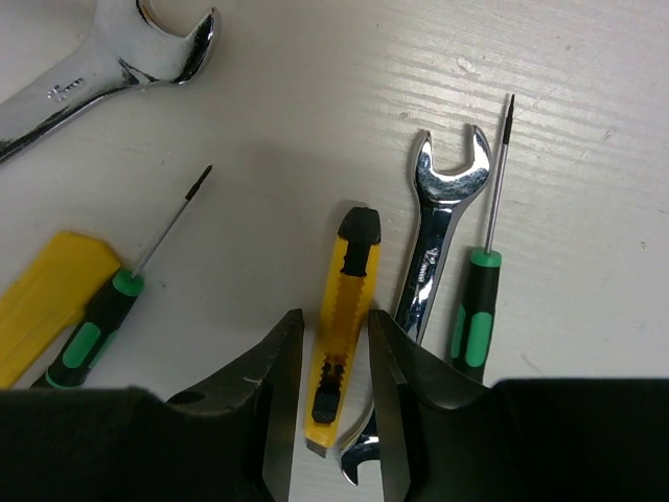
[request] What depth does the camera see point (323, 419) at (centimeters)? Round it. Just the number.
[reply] 16
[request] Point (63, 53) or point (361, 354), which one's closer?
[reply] point (63, 53)
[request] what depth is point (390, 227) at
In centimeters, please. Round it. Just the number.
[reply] 14
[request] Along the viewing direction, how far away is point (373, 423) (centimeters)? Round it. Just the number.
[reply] 17
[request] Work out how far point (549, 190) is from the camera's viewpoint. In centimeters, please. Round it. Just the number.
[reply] 13
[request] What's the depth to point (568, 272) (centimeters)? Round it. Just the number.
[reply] 15
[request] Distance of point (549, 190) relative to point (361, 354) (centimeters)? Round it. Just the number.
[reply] 9
